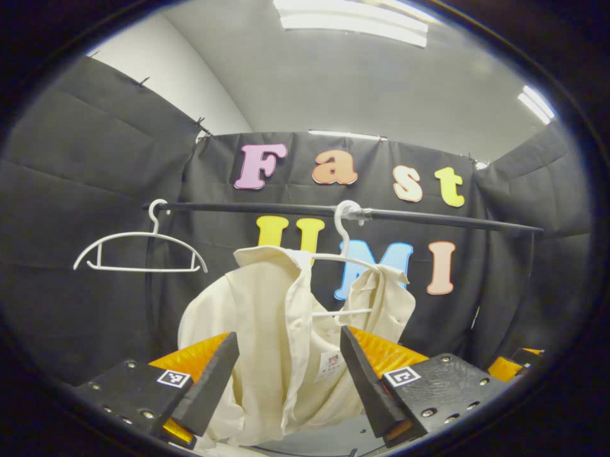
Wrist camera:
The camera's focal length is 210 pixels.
Q: Between the cream shirt at (268, 329) and the black rail at (421, 217), which is nearer the lens?
A: the cream shirt
Q: What's the distance between the black rail at (421, 217) and the spot at (250, 336)?
A: 36 centimetres
Q: Depth comparison between the spot at (208, 87) and the spot at (146, 162): which is farther?
A: the spot at (208, 87)
Q: From where this photo was taken, how far away is the spot at (354, 155)?
A: 111 centimetres
Q: Guess how far the spot at (446, 245) is from the lens.
A: 91 centimetres
Q: the spot at (418, 298) further from lens than the spot at (250, 336)
A: yes
